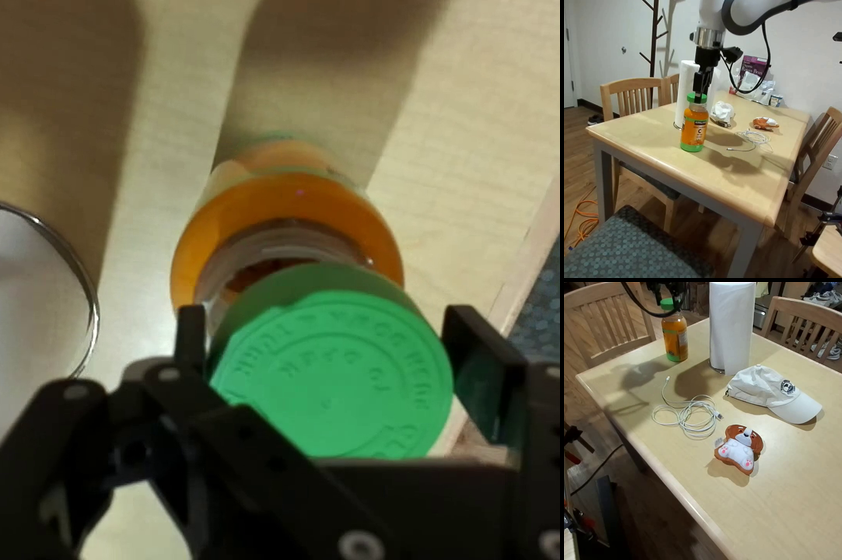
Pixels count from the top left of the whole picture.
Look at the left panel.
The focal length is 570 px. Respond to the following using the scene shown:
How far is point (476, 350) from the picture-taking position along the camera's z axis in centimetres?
14.9

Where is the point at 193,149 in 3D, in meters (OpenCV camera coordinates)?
(-0.052, -0.079, 0.338)

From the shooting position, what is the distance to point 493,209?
1.173 feet

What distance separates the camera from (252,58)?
321 millimetres

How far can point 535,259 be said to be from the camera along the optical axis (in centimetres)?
37.1

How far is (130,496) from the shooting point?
17.10 inches

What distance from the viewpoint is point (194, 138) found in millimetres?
336

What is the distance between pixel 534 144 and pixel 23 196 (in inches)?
12.08

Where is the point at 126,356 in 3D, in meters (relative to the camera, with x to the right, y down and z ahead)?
(-0.107, 0.053, 0.389)

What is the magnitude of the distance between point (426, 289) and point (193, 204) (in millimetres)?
158

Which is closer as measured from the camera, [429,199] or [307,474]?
[307,474]

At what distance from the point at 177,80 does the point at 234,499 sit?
0.285m

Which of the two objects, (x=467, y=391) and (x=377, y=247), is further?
(x=377, y=247)

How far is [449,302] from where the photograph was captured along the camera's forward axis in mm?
380

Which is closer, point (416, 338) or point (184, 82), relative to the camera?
point (416, 338)

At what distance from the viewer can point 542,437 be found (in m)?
0.099

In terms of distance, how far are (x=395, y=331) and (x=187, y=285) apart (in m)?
0.085
